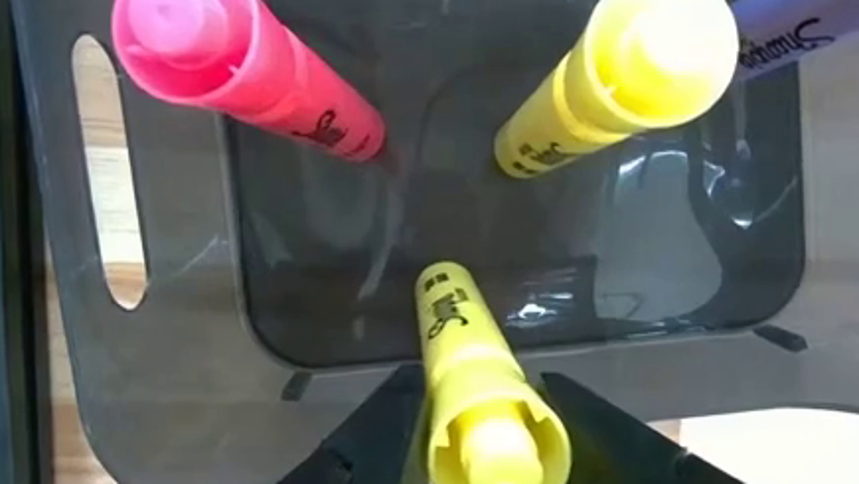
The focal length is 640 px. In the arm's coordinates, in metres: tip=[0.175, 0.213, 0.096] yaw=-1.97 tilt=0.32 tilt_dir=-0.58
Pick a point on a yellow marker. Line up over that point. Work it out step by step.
Yellow marker: at (476, 400)
Going straight down, the gripper lands at: (491, 398)
Error right in the picture ≈ -0.005 m
Error up in the picture ≈ 0.004 m
Picture right, in the arm's axes = (cos(yaw), sin(yaw)) = (cos(-1.97), sin(-1.97)) = (-0.389, -0.921)
Picture up, in the arm's axes = (-sin(yaw), cos(yaw)) = (0.921, -0.389)
Move = error right × picture right + error up × picture up = -0.005 × (-0.389, -0.921) + 0.004 × (0.921, -0.389) = (0.006, 0.003) m
New position = tip + move = (0.175, 0.213) + (0.006, 0.003) = (0.181, 0.216) m
Length of the move = √(0.006² + 0.003²) = 0.007 m
Lined up before the move (within 0.02 m)? 0.007 < 0.02, so yes
